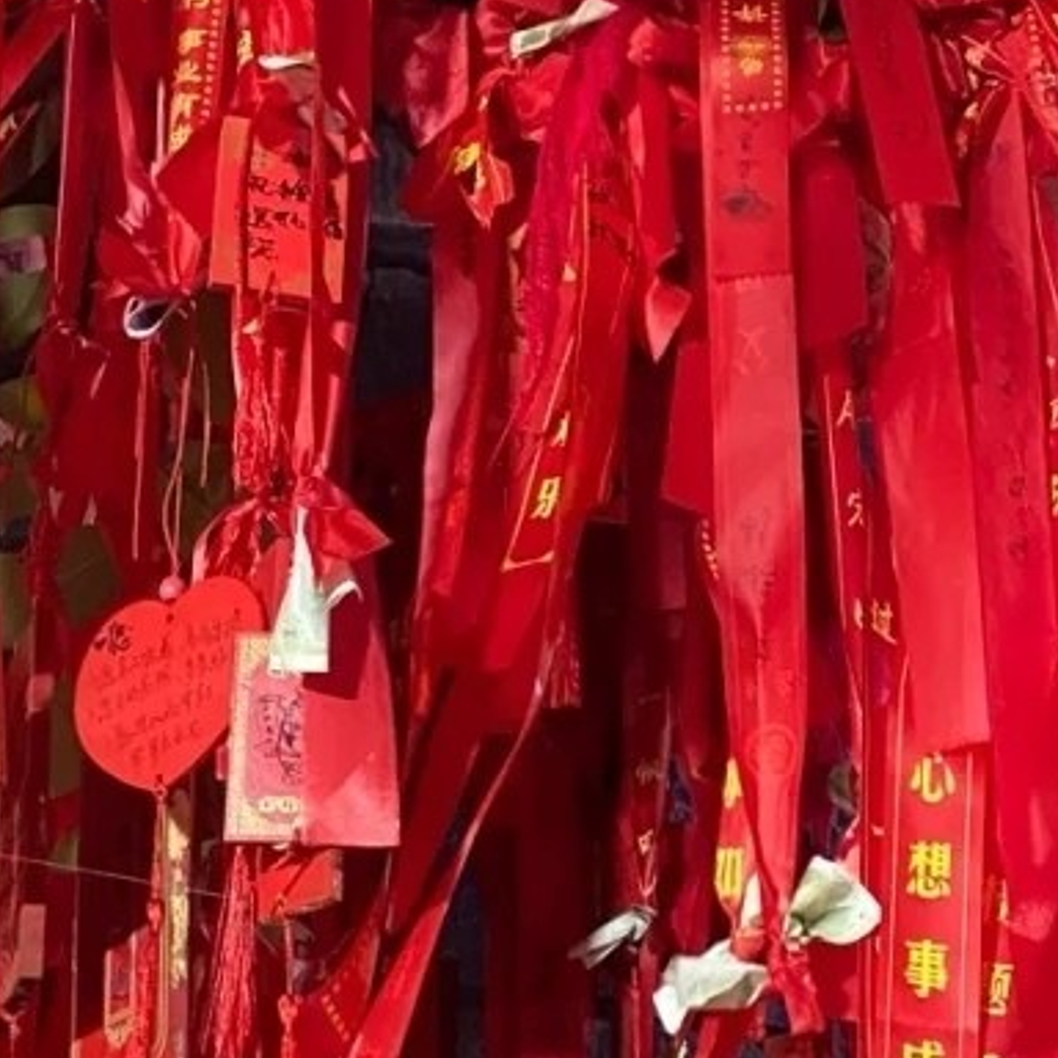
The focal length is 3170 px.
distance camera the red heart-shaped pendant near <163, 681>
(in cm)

Its depth is about 136.4cm.

